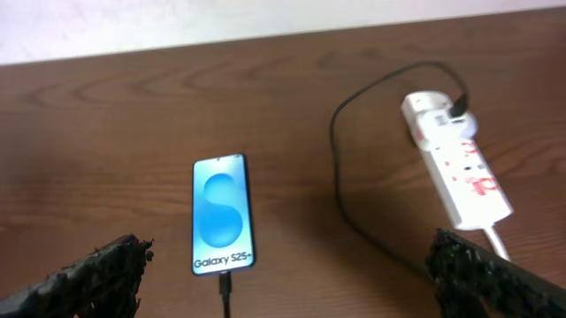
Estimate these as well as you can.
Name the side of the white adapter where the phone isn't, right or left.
right
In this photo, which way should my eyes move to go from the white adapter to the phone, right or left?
left
